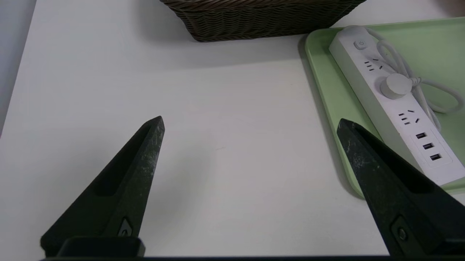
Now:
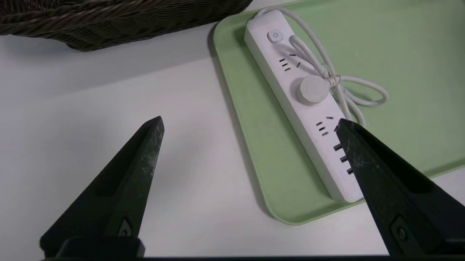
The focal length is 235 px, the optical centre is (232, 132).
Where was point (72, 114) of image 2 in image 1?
[185, 85]
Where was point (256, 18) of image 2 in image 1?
[344, 30]
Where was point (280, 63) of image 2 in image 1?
[365, 64]
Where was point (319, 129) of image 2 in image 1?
[402, 119]
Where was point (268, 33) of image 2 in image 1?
[354, 41]
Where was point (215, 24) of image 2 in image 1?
[304, 35]
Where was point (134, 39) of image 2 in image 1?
[240, 37]
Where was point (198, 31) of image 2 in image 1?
[290, 39]
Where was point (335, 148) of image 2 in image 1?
[417, 136]
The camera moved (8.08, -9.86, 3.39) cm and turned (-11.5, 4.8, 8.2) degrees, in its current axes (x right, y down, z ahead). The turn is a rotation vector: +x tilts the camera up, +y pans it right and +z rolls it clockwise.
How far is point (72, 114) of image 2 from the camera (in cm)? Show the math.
In image 1: (185, 85)
Lens distortion: small
With the camera's turn undone = (185, 85) rotated by (11.5, -4.8, -8.2) degrees = (150, 41)
Shift in x = 150 - 72 = 78 px
Pixels from centre = 150 - 232 = -82 px
Depth = (focal length · move right - pixels from centre · move ahead) / shift = (235 · 8.08 - (-82) · 3.39) / 78 = (1898.8 - (-277.98)) / 78 = 2176.78 / 78 = 27.9 cm
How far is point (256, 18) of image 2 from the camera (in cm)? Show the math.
In image 1: (344, 30)
Lens distortion: small
With the camera's turn undone = (344, 30) rotated by (11.5, -4.8, -8.2) degrees = (312, -43)
Shift in y = -43 - 18 = -61 px
Pixels from centre = -43 - 132 = -175 px
Depth = (focal length · move down - pixels from centre · move ahead) / shift = (235 · (-9.86) - (-175) · 3.39) / (-61) = (-2317.1 - (-593.25)) / (-61) = -1723.85 / (-61) = 28.3 cm
